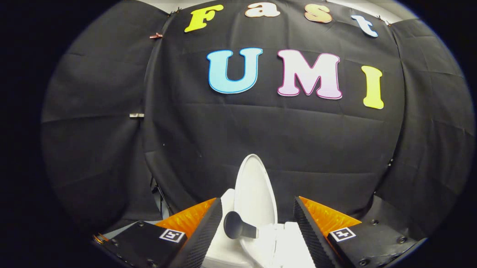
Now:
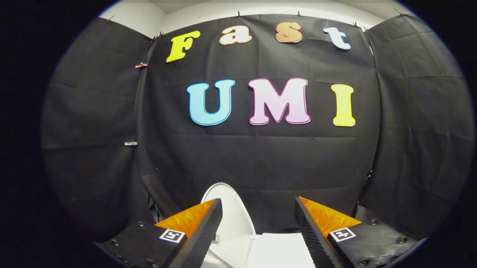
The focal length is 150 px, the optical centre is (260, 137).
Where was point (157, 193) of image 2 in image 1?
[161, 173]
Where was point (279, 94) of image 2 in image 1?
[311, 66]
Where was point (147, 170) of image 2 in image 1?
[153, 146]
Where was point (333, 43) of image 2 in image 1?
[361, 28]
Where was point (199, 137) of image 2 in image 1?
[218, 107]
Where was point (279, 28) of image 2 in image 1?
[308, 8]
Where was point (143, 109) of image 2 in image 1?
[154, 79]
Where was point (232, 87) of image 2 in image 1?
[259, 56]
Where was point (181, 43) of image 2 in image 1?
[202, 15]
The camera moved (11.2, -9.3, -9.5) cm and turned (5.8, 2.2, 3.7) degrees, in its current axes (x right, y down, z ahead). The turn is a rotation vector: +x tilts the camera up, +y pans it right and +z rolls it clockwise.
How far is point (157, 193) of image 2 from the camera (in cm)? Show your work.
In image 1: (161, 173)
Lens distortion: too large to triangulate
Estimated depth: about 90.9 cm
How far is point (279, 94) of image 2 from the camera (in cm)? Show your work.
In image 1: (311, 66)
Lens distortion: too large to triangulate
Estimated depth: about 86.6 cm
